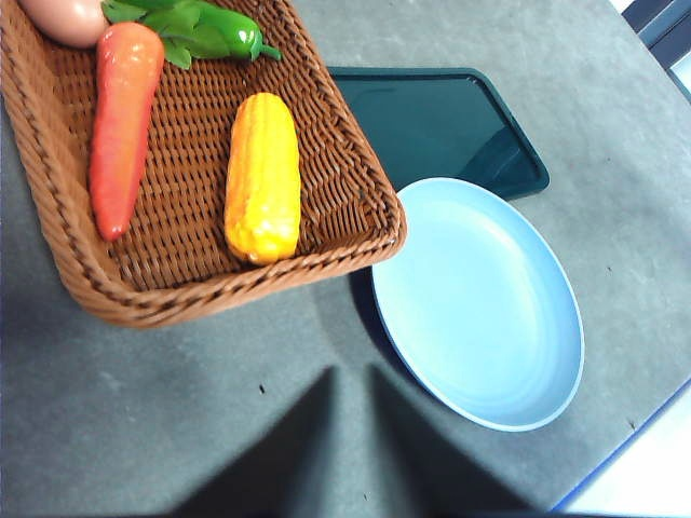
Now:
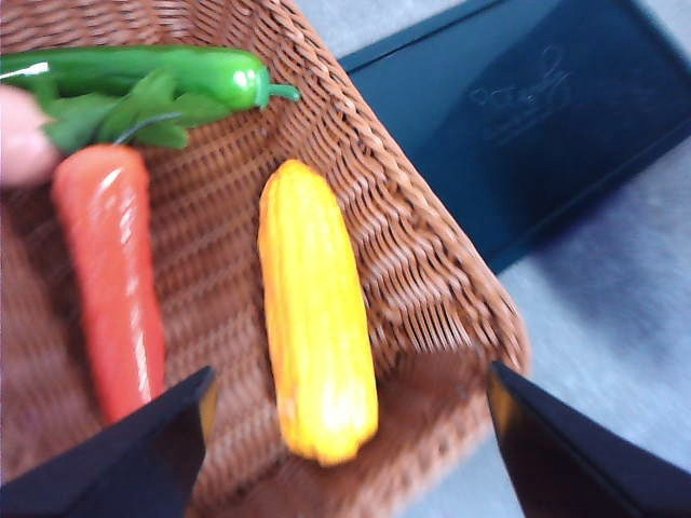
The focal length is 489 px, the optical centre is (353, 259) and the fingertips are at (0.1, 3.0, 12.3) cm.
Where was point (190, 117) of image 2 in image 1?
[201, 46]
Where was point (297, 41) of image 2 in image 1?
[288, 21]
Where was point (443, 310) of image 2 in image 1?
[352, 207]
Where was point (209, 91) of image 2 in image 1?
[221, 30]
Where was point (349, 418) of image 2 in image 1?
[278, 228]
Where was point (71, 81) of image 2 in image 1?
out of view
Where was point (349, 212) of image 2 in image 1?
[300, 137]
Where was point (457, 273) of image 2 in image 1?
[367, 179]
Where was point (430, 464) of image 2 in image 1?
[328, 263]
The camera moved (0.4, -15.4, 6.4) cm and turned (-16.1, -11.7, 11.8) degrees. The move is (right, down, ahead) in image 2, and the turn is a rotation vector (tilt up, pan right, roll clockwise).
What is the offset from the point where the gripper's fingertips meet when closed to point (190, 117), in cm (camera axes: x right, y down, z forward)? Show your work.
Same point in image 1: (201, 46)
Lens distortion: small
Without the rotation = (201, 46) rotated by (16.1, 11.7, -11.8) degrees = (230, -94)
Shift in y = -94 - 117 = -211 px
Pixels from centre = -94 - 259 = -353 px
Depth = (focal length * move down - pixels from centre * move ahead) / shift = (489 * (-15.4) - (-353) * 6.4) / (-211) = (-7530.6 - (-2259.2)) / (-211) = -5271.4 / (-211) = 25.0 cm
Right of the camera = (x - centre x) * depth / focal length = (190 - 353) * 25.0 / 489 = -8.3 cm
Down from the camera = (y - centre y) * depth / focal length = (117 - 259) * 25.0 / 489 = -7.3 cm
From the fingertips = (right, down, depth) - fingertips = (-8.3, -7.3, 25.0) - (0.1, 3.0, 12.3) = (-8.4, -10.3, 12.7) cm
Between the fingers? no
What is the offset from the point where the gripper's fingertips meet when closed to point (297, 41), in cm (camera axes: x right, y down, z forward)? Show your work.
Same point in image 1: (288, 21)
Lens distortion: small
Without the rotation = (288, 21) rotated by (16.1, 11.7, -11.8) degrees = (313, -161)
Shift in y = -161 - 41 = -202 px
Pixels from centre = -161 - 259 = -420 px
Depth = (focal length * move down - pixels from centre * move ahead) / shift = (489 * (-15.4) - (-420) * 6.4) / (-202) = (-7530.6 - (-2688)) / (-202) = -4842.6 / (-202) = 24.0 cm
Right of the camera = (x - centre x) * depth / focal length = (297 - 353) * 24.0 / 489 = -2.7 cm
Down from the camera = (y - centre y) * depth / focal length = (41 - 259) * 24.0 / 489 = -10.7 cm
From the fingertips = (right, down, depth) - fingertips = (-2.7, -10.7, 24.0) - (0.1, 3.0, 12.3) = (-2.8, -13.7, 11.7) cm
Between the fingers? no
